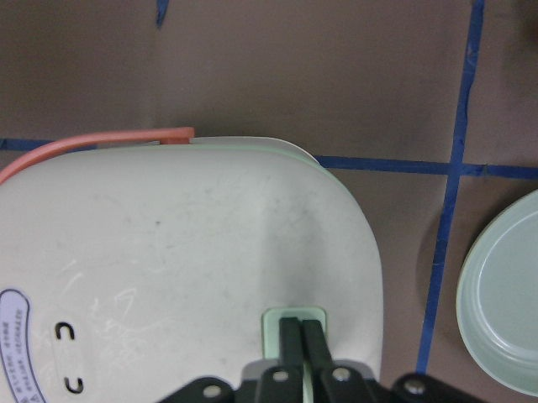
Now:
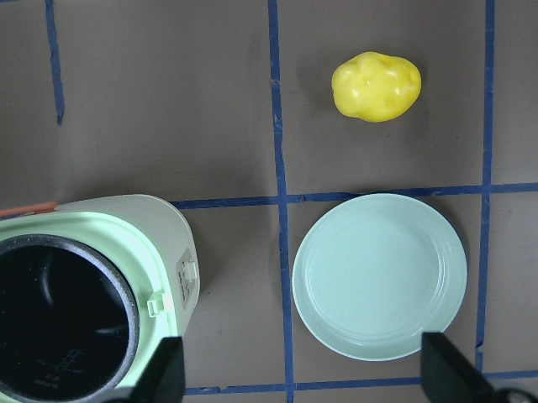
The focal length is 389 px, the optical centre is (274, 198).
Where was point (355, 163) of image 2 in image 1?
out of view
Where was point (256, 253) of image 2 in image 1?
[404, 239]
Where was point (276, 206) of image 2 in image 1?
[444, 176]
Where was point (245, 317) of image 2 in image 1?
hidden
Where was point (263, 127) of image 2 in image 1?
[449, 61]
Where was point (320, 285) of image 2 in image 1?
[488, 292]
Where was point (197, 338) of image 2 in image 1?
hidden
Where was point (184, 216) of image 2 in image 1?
hidden
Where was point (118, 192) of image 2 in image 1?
[229, 133]
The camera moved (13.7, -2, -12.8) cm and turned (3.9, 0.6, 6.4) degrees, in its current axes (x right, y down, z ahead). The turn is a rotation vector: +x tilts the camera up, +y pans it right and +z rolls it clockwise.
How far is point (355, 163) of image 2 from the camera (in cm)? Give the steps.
Match in image 1: out of view, so can't triangulate
Depth by eye ≈ 45.1 cm
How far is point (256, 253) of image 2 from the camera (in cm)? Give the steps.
Match in image 1: (404, 239)
Lens distortion: small
Corrected for the turn = (404, 239) rotated by (-3.9, -0.6, -6.4) degrees = (406, 251)
Disparity in x = 406 − 256 = 150 px
Pixels from centre = 406 − 274 = 132 px
Depth = (focal length × move right − pixels from centre × move ahead) / disparity = (389 × 13.7 − 132 × (-12.8)) / 150 = (5329.3 − (-1689.6)) / 150 = 7018.9 / 150 = 46.8 cm
